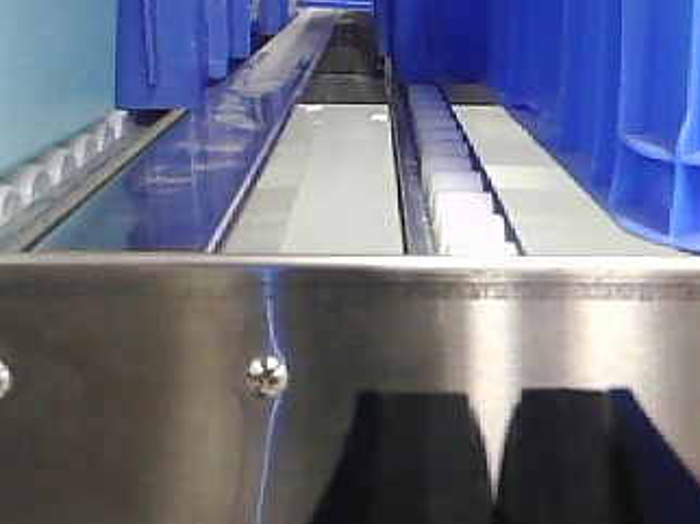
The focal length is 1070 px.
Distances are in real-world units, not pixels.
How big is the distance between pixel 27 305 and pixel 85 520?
4.9cm

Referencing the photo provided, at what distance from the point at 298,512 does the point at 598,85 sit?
0.185 meters

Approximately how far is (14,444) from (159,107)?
1.126 ft

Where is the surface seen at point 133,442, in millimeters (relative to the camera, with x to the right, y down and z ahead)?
(-45, 38, 241)

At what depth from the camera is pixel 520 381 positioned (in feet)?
0.785

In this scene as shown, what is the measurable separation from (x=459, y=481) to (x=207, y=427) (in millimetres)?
151

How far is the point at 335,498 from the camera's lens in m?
0.095

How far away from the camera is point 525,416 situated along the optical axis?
104 mm

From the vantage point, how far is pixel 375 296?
0.230 metres

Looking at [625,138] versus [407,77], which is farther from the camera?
[407,77]

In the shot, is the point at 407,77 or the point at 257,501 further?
the point at 407,77

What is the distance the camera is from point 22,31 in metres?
0.403

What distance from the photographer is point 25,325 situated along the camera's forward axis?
235 millimetres

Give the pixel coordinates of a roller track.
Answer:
(442,177)

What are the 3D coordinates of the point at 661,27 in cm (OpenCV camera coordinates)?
(9.0, -6.8, 30.1)

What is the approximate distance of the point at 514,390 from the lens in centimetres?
24.3

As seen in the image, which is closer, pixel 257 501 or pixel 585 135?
pixel 257 501

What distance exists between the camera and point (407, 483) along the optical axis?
3.71 inches
